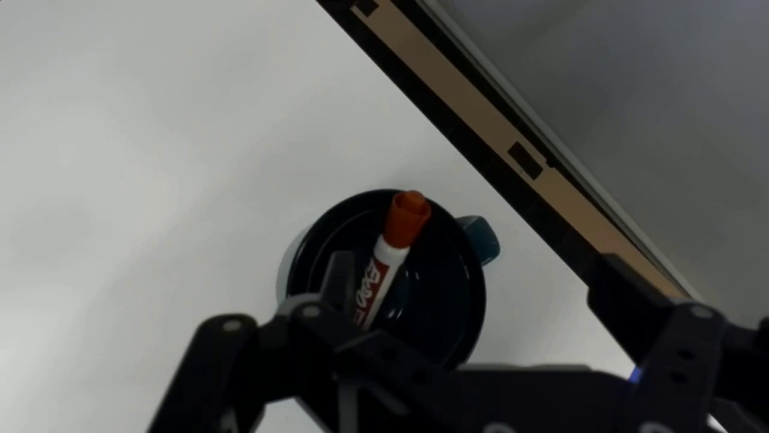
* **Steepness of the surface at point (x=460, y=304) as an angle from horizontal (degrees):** 76
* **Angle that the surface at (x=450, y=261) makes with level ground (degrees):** 71
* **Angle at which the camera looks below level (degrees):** 70
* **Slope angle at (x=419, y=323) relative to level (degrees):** 83
